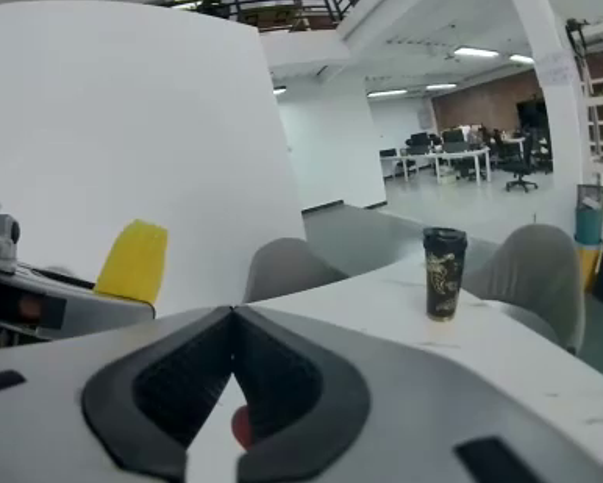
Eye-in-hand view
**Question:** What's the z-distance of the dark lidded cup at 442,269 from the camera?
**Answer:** The camera is 0.476 meters from the dark lidded cup at 442,269.

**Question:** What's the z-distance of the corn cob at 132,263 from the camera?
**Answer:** The camera is 0.150 meters from the corn cob at 132,263.

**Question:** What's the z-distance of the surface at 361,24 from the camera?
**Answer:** The camera is 2.375 meters from the surface at 361,24.

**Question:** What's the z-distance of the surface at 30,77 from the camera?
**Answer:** The camera is 0.588 meters from the surface at 30,77.

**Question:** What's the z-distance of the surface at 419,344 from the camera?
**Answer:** The camera is 0.484 meters from the surface at 419,344.

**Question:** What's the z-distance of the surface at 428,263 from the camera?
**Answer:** The camera is 0.501 meters from the surface at 428,263.

